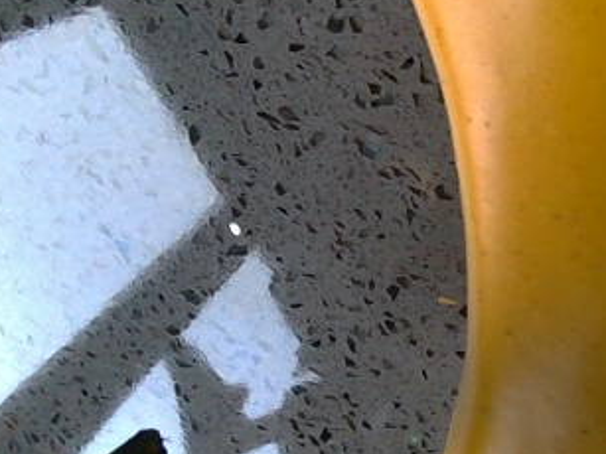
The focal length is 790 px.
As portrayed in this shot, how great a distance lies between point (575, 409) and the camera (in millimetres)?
70

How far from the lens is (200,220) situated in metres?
0.123

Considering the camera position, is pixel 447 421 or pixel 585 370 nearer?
pixel 585 370

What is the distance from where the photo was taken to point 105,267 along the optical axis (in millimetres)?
134

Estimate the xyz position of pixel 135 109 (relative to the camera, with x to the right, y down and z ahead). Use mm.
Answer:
(-23, -16, 118)

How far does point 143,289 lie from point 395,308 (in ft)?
0.140

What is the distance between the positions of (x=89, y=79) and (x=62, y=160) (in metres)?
0.015

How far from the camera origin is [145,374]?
0.142 m

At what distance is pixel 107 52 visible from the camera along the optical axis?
11.6 cm

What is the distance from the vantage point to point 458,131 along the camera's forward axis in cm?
6.8

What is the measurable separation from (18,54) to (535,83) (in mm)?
86

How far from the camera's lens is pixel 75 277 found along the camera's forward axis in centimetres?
13.7

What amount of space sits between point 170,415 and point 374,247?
5.6 centimetres

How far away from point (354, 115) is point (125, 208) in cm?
4.1

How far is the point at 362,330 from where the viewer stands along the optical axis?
4.75 inches

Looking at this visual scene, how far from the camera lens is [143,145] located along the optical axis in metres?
0.120

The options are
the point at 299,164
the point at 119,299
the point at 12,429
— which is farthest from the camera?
the point at 12,429

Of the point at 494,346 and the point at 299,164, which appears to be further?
the point at 299,164

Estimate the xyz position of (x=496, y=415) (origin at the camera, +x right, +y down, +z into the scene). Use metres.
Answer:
(0.019, 0.019, 0.076)

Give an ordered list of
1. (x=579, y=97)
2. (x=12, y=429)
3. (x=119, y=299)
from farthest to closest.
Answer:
(x=12, y=429), (x=119, y=299), (x=579, y=97)

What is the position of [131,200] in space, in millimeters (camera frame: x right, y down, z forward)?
(-26, -4, 126)

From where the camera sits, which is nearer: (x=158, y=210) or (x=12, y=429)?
(x=158, y=210)
